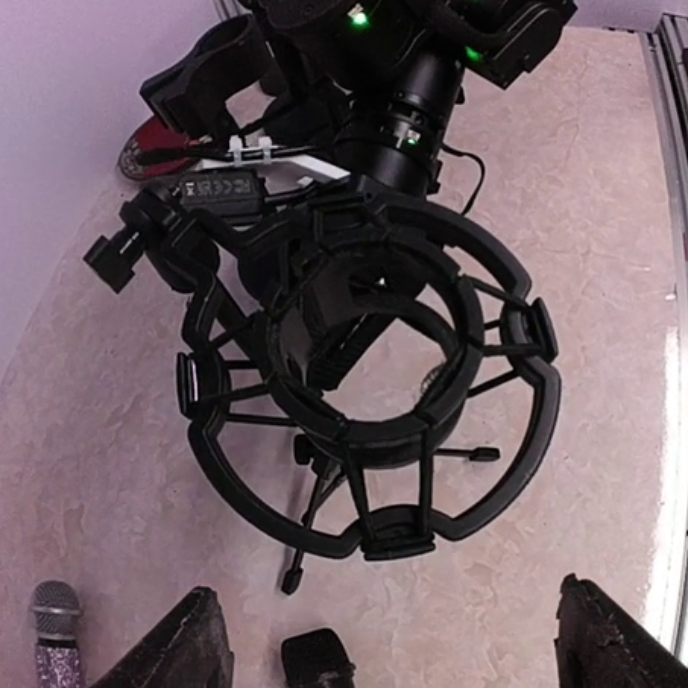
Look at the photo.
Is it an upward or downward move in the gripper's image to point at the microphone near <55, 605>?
Down.

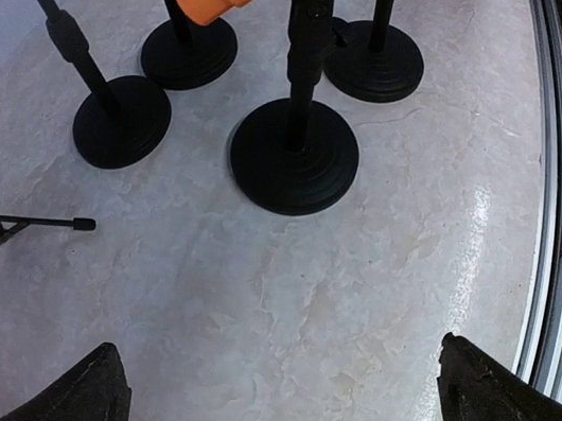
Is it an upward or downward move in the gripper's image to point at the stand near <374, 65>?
Up.

